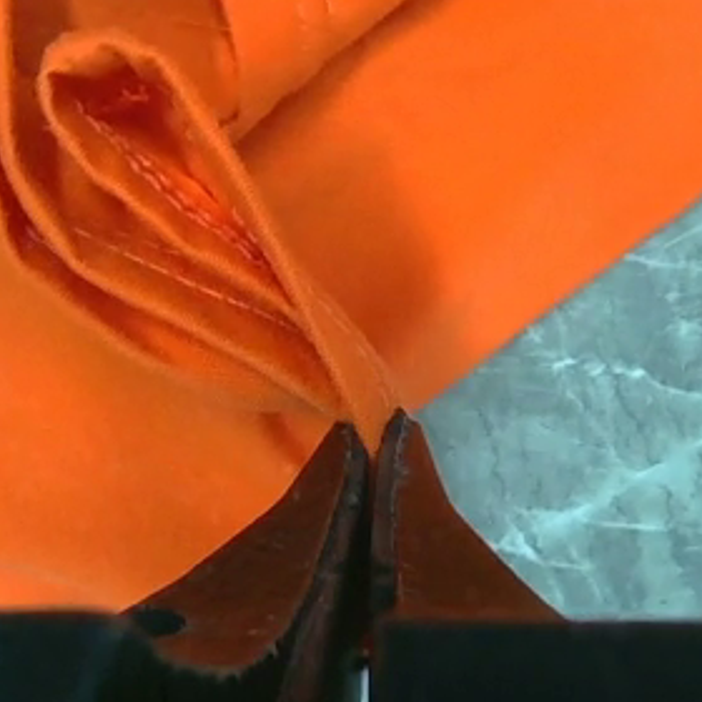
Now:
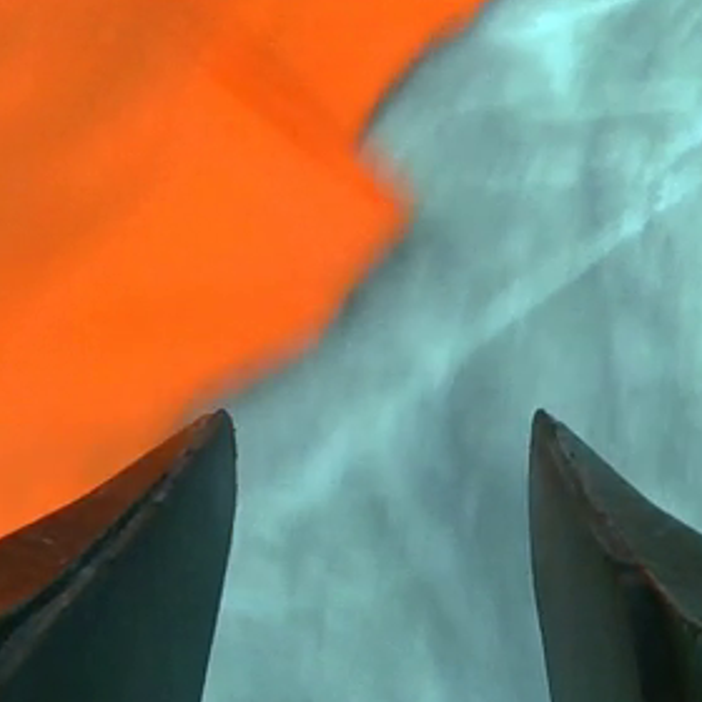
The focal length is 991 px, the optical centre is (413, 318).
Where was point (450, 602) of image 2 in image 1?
hidden
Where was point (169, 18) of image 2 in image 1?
[604, 9]
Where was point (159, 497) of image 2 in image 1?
on the gripper
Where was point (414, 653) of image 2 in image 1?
hidden
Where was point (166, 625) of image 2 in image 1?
on the gripper
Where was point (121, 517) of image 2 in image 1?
on the gripper
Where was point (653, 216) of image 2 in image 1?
out of view
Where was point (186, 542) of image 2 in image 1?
on the gripper
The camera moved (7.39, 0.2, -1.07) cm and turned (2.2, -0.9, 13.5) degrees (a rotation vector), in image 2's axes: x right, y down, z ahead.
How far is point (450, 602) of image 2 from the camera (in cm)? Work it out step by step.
Match in image 1: hidden, so can't triangulate
Estimated depth ≈ 23.9 cm
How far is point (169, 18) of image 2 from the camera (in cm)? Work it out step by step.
Match in image 1: (604, 9)
Lens distortion: small
Without the rotation = (604, 9) rotated by (-2.2, 0.9, -13.5) degrees = (545, 12)
Parallax in x = 545 - 169 = 376 px
Pixels from centre = 545 - 413 = 132 px
Depth = (focal length · move right - pixels from centre · move ahead) / parallax = (991 · 7.39 - 132 · (-1.07)) / 376 = (7323.49 - (-141.24)) / 376 = 7464.73 / 376 = 19.9 cm
